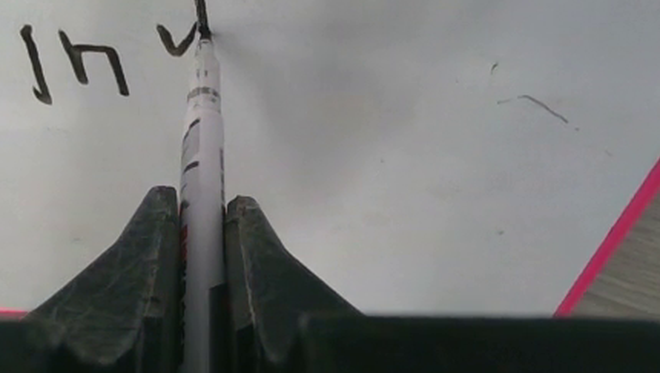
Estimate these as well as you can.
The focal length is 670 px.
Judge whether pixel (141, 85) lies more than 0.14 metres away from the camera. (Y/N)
Y
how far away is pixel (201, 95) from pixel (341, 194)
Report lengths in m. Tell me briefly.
A string stretched from pixel (341, 194) to pixel (201, 95) would measure 0.101 metres.
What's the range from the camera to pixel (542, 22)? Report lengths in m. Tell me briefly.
The z-distance from the camera to pixel (542, 22) is 0.174 metres.
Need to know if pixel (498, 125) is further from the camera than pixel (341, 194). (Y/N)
N
